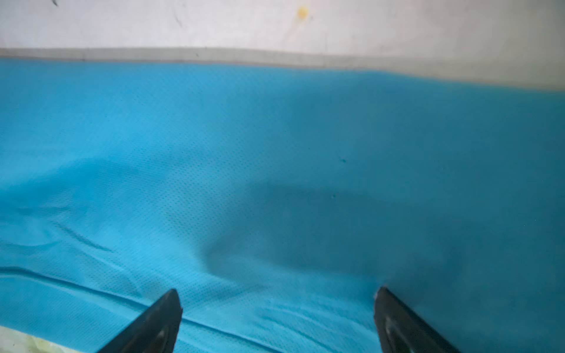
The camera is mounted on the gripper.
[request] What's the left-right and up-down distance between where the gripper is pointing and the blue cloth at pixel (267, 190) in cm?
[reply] 0 centimetres left, 4 centimetres up
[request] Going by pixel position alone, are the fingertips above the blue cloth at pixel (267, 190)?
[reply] no
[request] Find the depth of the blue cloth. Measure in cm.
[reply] 10 centimetres
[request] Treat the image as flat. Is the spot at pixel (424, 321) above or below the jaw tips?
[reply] below
